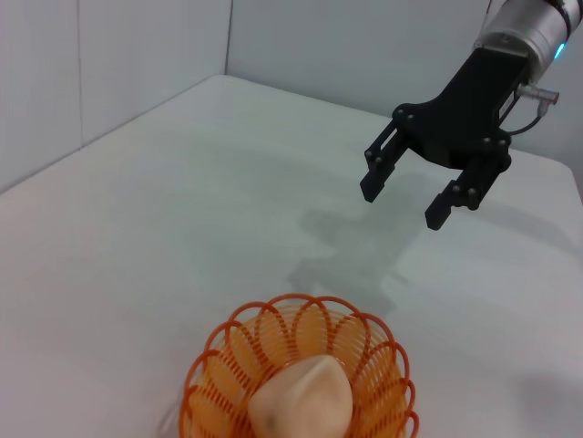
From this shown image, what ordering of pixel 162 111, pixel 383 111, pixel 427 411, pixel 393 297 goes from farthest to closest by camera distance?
1. pixel 383 111
2. pixel 162 111
3. pixel 393 297
4. pixel 427 411

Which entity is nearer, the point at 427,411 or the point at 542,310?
the point at 427,411

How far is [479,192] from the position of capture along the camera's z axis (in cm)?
37.6

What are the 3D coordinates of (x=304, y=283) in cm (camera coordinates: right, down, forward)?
(1.7, 5.5, 49.3)

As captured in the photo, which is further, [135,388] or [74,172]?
[74,172]

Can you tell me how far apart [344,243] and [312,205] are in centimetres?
7.1

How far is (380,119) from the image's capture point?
0.878m

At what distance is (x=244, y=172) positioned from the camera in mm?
650

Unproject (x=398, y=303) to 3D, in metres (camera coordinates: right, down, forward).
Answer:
(0.100, 0.073, 0.492)

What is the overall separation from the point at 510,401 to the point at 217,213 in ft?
1.031

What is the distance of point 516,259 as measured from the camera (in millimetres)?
589

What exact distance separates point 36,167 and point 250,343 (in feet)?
1.088

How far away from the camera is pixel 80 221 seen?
0.515m

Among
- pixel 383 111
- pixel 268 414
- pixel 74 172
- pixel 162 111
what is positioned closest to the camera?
pixel 268 414

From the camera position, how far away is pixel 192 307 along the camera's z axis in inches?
17.45

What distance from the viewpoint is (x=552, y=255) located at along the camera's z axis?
0.610 m

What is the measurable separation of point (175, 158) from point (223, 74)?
0.360 metres

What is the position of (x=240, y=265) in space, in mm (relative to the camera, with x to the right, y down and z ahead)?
(-40, 40, 500)

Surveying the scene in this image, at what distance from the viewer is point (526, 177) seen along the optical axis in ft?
2.560

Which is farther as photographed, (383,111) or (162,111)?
(383,111)

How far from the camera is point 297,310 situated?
0.399 metres

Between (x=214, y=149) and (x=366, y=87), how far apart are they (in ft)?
1.053

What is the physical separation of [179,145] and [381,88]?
1.197 ft
